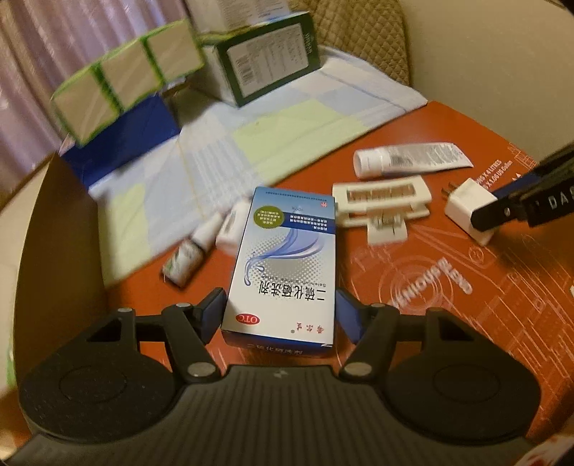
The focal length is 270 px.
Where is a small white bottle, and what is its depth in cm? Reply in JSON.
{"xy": [188, 257], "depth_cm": 23.1}
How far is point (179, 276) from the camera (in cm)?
22.4
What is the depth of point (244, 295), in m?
0.143
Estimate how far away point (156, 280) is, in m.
0.246
